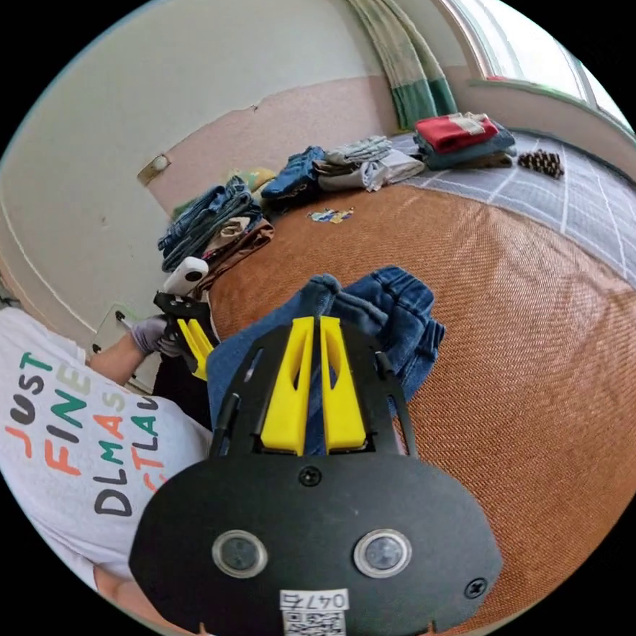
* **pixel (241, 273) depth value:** 0.578 m.
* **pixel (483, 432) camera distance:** 0.157 m.
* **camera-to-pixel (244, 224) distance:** 0.599 m.
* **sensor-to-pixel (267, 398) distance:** 0.073 m.
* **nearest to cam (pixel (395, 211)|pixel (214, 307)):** Pixel (395, 211).
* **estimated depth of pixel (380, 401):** 0.070 m.
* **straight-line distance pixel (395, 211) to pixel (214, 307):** 0.570 m.
